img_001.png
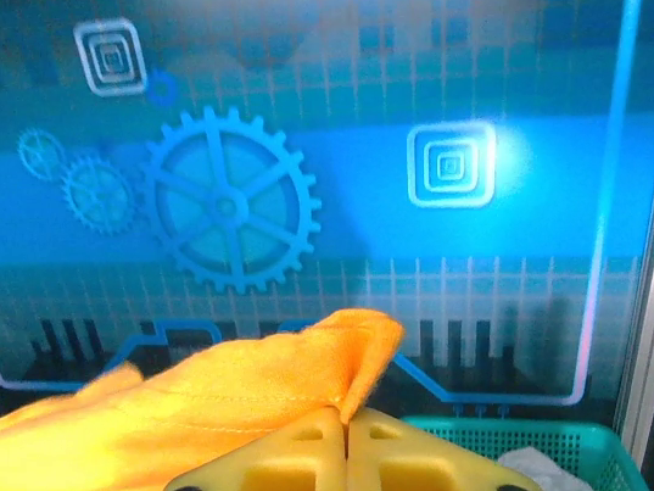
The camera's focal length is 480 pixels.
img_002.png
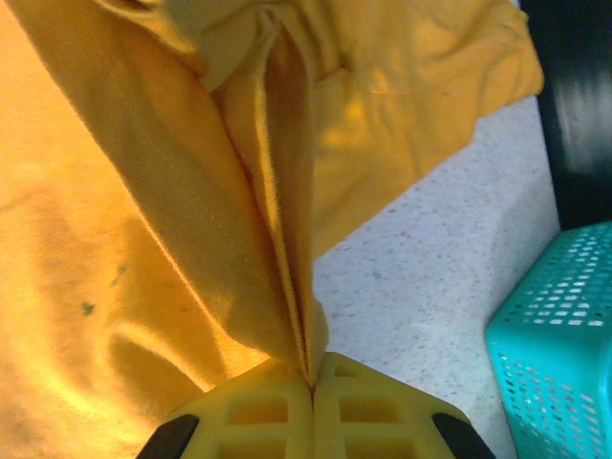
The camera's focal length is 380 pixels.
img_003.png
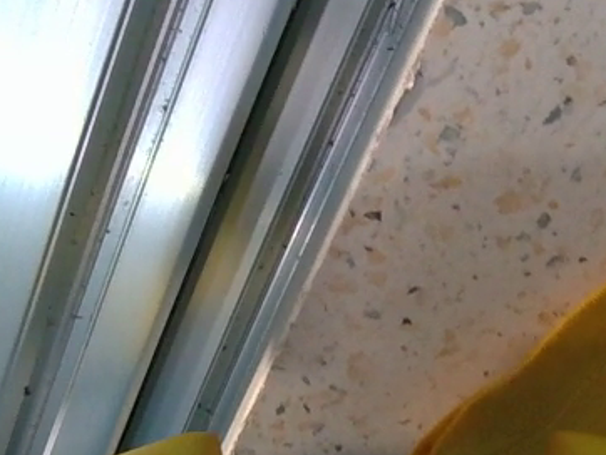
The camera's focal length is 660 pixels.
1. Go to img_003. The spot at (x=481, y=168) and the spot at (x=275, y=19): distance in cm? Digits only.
3.6
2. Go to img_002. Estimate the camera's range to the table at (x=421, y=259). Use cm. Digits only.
28.6
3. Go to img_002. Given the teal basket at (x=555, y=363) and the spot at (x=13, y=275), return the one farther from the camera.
teal basket at (x=555, y=363)
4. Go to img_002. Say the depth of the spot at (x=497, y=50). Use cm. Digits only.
28.7
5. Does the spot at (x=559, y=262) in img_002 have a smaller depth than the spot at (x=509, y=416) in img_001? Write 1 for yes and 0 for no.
1
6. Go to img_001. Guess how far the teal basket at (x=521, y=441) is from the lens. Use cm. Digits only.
76.2
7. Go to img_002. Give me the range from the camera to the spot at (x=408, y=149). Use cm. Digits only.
25.8
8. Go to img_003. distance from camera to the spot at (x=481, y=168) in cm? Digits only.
9.5
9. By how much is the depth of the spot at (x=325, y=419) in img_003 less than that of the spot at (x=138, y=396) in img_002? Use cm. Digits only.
3.7
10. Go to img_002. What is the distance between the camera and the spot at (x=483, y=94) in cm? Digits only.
29.2
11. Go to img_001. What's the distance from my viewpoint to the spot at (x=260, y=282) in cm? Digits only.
75.8
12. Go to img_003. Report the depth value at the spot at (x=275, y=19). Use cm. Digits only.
8.8
